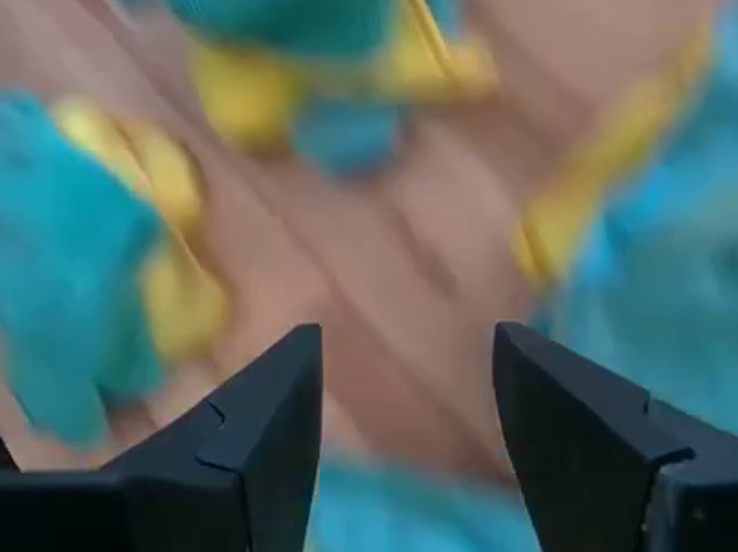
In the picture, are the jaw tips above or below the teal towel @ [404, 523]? above
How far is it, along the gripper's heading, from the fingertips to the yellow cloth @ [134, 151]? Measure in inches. 9.4 inches
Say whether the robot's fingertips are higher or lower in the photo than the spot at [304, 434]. higher
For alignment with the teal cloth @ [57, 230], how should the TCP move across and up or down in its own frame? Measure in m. 0.159 metres left, 0.039 metres down
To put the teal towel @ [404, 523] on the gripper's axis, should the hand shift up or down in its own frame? down
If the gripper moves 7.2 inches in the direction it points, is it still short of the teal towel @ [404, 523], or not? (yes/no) no
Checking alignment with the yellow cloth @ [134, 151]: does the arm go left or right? left
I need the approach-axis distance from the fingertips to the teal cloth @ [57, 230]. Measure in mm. 180 millimetres
